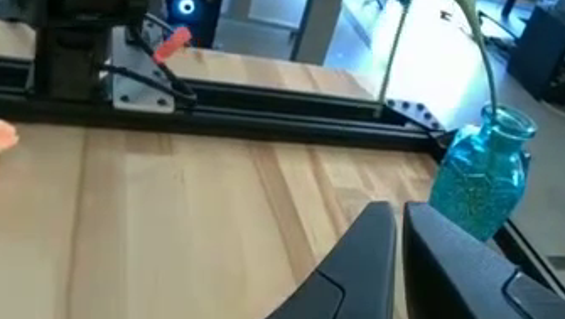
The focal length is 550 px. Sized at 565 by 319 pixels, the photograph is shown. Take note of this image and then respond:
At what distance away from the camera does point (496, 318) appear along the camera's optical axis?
0.199 feet

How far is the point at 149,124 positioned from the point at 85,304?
0.648ft

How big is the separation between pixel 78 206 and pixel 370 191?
9.65 inches

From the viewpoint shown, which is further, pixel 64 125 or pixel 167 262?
pixel 64 125

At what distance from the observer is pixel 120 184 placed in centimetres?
44.0

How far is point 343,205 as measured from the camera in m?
0.484

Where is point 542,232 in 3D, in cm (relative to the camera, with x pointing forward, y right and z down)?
(206.0, 101.9, 28.7)

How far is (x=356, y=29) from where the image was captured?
11.143 ft

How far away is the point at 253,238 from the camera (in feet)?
1.390

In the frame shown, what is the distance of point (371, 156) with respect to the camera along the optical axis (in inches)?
22.22

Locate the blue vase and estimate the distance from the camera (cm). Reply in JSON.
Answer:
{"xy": [481, 178], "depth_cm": 40.9}

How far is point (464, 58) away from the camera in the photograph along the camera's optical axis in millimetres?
3476

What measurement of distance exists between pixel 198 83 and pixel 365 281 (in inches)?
19.95

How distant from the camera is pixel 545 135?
9.371 ft

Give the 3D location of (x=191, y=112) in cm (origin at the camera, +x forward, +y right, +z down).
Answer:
(51.9, -8.2, -4.4)

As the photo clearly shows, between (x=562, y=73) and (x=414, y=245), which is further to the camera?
(x=562, y=73)

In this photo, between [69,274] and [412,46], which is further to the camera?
[412,46]
